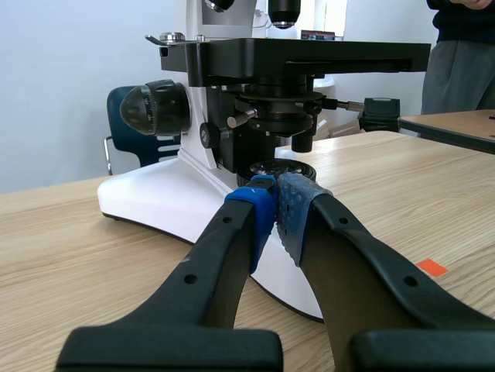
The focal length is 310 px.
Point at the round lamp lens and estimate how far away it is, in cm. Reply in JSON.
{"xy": [285, 165], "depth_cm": 25.2}
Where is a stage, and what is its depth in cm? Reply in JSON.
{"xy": [309, 58], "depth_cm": 14.7}
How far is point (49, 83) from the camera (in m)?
0.953
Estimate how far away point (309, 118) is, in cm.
21.5
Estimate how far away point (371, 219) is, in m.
0.346
